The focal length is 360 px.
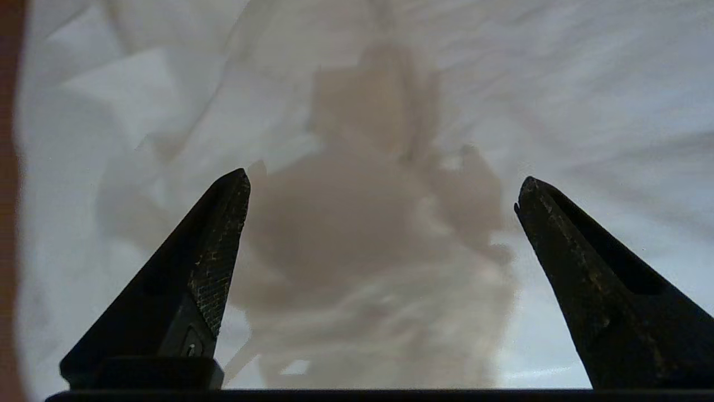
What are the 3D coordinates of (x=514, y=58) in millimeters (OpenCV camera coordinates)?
(110, -101, 249)

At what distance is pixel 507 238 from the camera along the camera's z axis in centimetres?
23.3

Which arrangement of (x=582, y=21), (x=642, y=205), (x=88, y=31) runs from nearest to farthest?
(x=642, y=205), (x=582, y=21), (x=88, y=31)

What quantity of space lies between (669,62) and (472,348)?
0.721 feet

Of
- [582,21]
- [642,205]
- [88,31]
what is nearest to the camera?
[642,205]

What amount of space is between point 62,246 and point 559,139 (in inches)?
15.23

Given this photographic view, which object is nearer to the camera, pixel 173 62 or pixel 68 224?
pixel 173 62

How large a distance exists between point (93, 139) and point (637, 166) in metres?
0.409

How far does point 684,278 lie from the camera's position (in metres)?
0.201

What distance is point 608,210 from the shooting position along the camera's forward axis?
0.689ft

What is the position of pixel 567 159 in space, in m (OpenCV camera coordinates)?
(0.132, -0.028, 0.223)

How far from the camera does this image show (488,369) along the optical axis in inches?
10.15

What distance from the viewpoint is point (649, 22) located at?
221 millimetres

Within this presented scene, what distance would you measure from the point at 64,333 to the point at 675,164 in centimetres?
45.1

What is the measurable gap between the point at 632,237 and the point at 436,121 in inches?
5.50

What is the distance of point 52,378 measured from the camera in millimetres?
441

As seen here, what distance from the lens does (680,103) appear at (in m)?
0.208

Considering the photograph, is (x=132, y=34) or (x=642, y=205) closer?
(x=642, y=205)

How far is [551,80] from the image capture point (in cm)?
23.7

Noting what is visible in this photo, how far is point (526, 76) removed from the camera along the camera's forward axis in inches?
9.59

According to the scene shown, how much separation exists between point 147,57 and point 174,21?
3.2cm

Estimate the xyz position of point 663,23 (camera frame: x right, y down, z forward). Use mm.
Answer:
(189, -111, 218)
